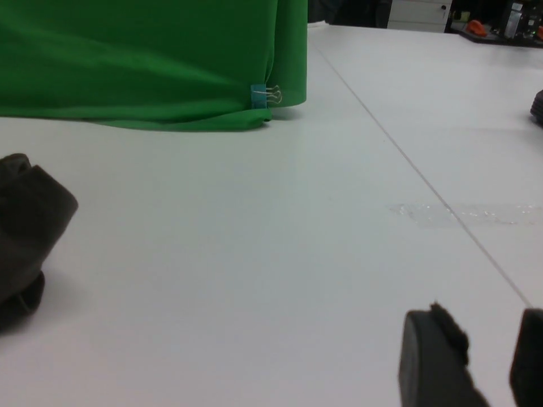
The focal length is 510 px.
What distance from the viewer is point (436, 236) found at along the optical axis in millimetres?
481

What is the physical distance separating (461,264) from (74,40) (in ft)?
1.615

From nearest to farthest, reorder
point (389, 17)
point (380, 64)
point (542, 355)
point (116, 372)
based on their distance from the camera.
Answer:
point (542, 355) → point (116, 372) → point (380, 64) → point (389, 17)

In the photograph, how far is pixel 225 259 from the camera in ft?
1.398

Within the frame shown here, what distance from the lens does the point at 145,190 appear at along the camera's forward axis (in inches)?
20.11

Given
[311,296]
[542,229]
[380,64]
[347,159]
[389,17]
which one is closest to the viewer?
[311,296]

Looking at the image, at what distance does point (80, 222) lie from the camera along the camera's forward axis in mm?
454

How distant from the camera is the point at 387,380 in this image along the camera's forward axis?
32.5cm

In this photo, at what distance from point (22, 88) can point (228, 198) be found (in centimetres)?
30.4

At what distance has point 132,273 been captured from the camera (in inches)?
15.81

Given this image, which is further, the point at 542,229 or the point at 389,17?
the point at 389,17

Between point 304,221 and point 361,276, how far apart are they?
9.1cm

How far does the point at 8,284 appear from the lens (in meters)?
0.320

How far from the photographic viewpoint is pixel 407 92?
33.71 inches

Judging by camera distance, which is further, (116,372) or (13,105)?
(13,105)

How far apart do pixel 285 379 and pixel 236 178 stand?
27.0cm

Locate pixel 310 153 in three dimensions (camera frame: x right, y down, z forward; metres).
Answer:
(0.048, -0.061, 0.621)

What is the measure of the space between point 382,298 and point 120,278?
0.202 m

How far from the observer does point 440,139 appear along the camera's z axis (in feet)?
2.266

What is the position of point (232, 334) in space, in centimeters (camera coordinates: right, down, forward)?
(-2.7, 9.0, 35.1)

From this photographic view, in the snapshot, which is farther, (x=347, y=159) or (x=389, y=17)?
(x=389, y=17)

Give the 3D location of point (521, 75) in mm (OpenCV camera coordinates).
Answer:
(500, -256, 1018)

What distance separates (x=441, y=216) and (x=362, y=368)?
234mm
